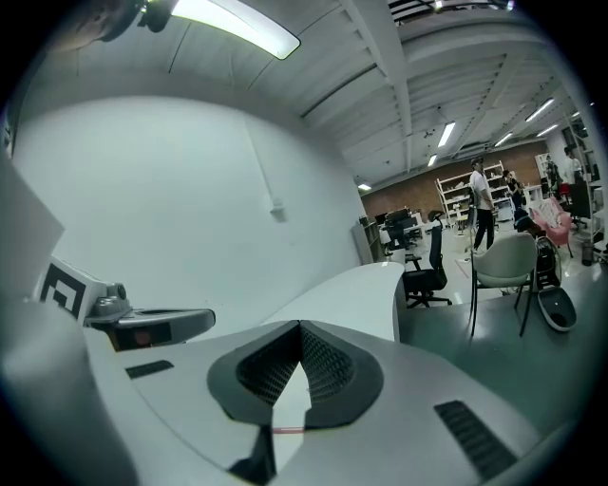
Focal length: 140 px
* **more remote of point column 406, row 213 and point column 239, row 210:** point column 406, row 213
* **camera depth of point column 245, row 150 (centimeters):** 77.1
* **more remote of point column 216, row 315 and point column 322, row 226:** point column 322, row 226
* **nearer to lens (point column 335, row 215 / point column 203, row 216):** point column 203, row 216
